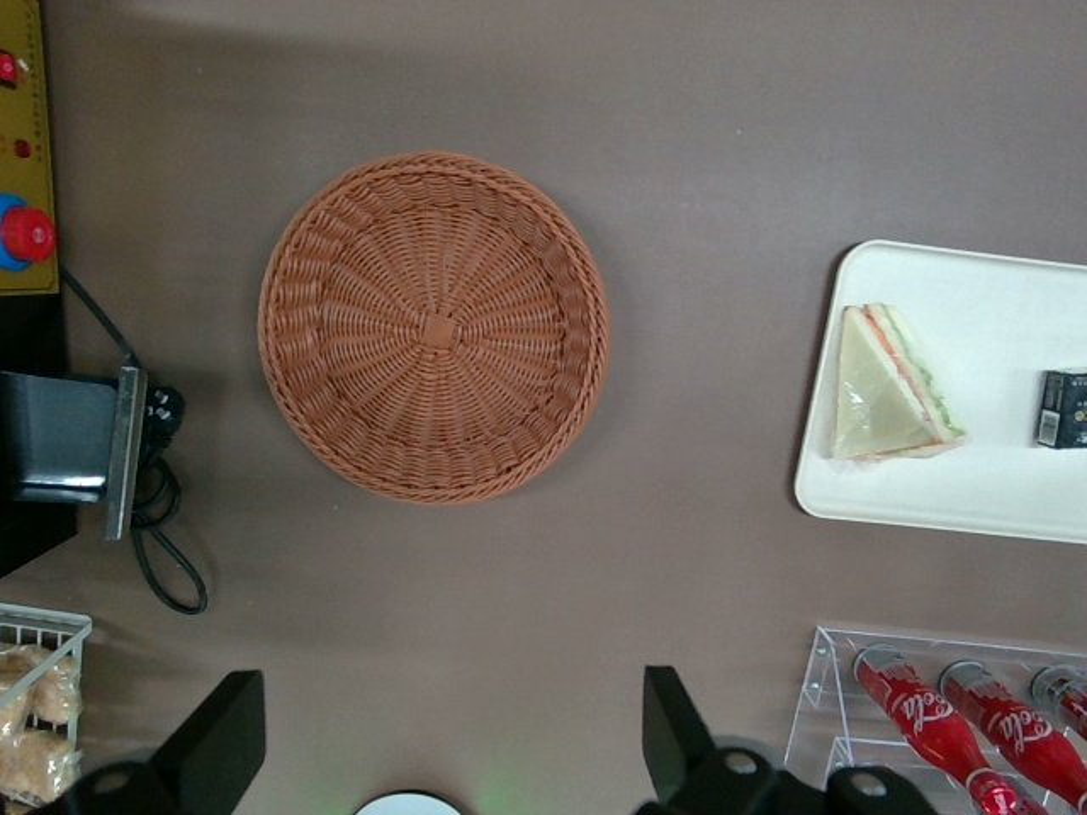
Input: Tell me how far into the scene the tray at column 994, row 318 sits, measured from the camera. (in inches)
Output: 24.0 in
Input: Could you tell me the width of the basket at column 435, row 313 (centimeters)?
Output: 28.9 cm
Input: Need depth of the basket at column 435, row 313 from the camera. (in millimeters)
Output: 590 mm
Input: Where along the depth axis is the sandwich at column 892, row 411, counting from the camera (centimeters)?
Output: 59.8 cm
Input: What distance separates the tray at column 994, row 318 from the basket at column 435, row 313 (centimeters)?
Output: 51.7 cm
